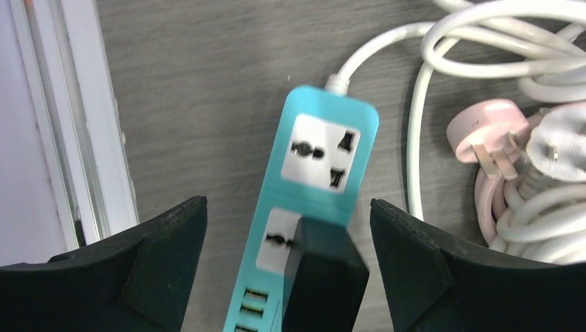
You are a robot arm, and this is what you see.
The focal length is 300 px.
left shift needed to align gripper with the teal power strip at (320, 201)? No.
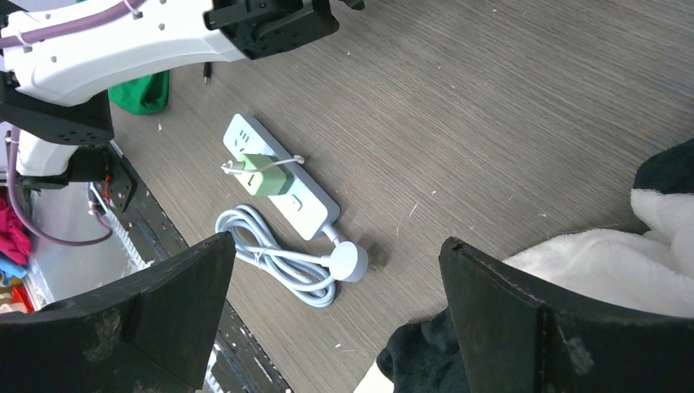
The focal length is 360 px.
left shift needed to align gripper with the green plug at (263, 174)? Yes.
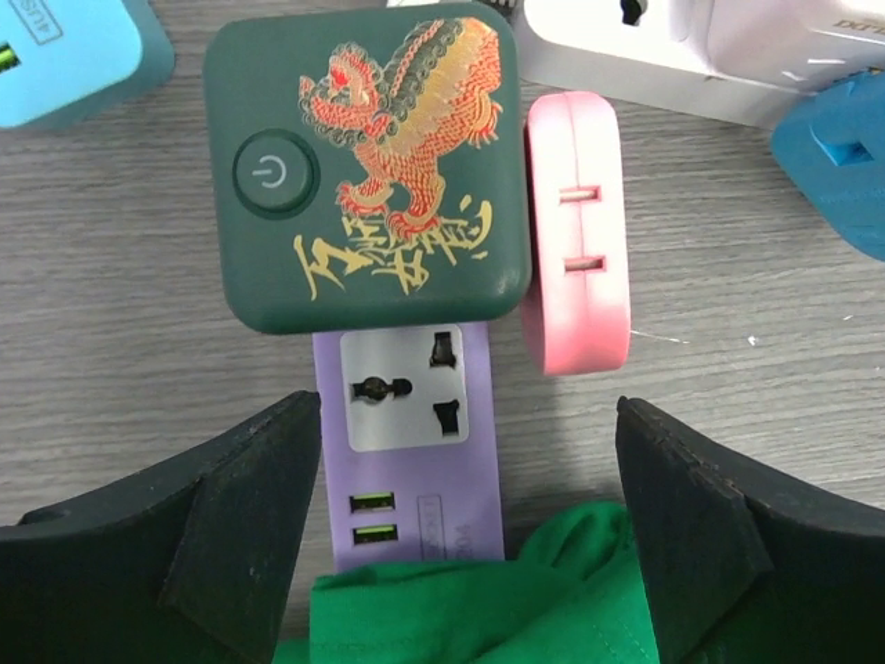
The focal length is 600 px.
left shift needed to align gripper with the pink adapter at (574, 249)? No.
